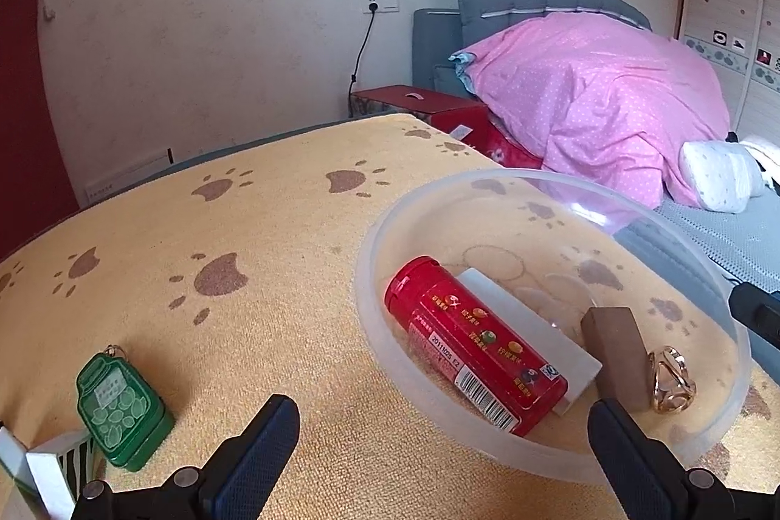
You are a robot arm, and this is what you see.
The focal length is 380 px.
**To push the brown block seen at [618, 360] out of the shot without it ever being centred, should the camera turn left or right?
Options: left | right**
left

**If the red tube is tapped gently on its right side as the camera sees it, so it shifts a bit, are the brown block seen at [618, 360] and the red tube further apart or closer together afterwards?
Options: further apart | closer together**
further apart

